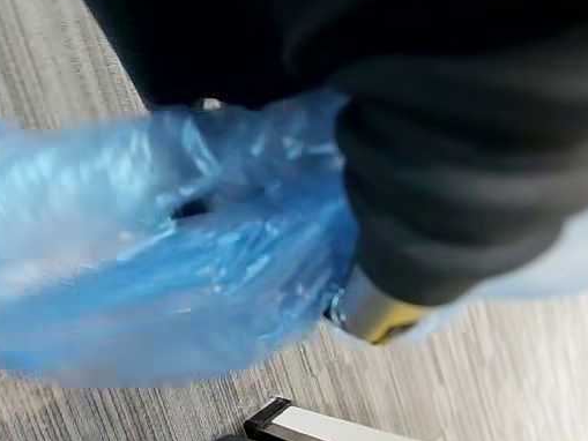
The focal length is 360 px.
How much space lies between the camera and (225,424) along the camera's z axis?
25.88 inches

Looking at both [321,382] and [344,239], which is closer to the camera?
[344,239]

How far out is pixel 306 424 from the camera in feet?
2.112

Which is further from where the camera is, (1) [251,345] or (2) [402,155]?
(1) [251,345]

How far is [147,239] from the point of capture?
0.112 meters

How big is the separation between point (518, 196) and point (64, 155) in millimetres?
124

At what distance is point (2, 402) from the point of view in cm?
48.0

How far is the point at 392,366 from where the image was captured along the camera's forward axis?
3.199ft

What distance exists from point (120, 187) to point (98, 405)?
57.3cm

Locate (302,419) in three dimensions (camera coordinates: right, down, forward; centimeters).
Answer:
(1.5, 38.6, 66.4)

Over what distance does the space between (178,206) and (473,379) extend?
1.420 meters

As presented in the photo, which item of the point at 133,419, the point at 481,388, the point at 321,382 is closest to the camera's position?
the point at 133,419

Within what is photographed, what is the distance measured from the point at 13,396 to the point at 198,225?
1.860 feet

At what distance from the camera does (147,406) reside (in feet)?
1.906

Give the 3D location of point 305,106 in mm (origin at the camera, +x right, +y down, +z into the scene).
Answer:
(3, -32, 108)

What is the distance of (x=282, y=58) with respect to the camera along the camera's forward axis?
0.224 ft

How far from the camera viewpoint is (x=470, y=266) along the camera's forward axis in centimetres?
6.7
